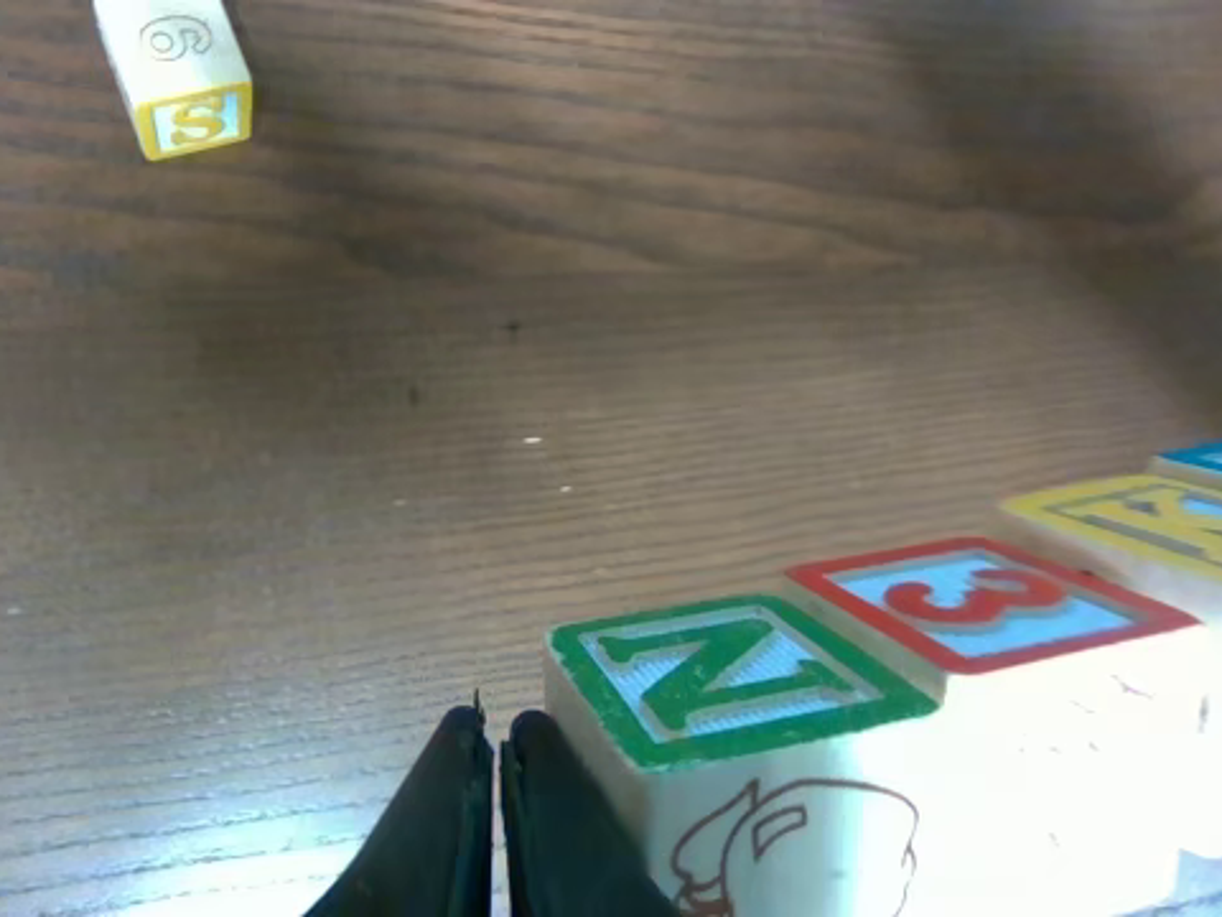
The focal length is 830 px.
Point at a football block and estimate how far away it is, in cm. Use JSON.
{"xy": [731, 714], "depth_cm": 7.7}
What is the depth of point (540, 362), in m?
0.255
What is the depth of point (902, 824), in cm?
7.7
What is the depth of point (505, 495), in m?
0.245
